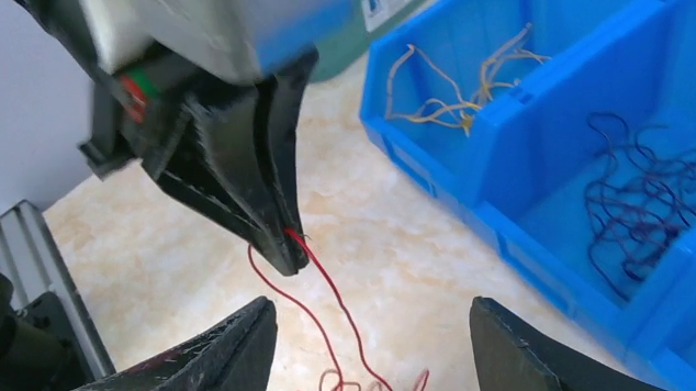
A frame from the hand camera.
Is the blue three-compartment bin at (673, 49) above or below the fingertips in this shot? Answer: above
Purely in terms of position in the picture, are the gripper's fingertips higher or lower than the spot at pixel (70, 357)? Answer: higher
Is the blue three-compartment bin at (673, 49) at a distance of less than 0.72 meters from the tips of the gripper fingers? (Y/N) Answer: Y
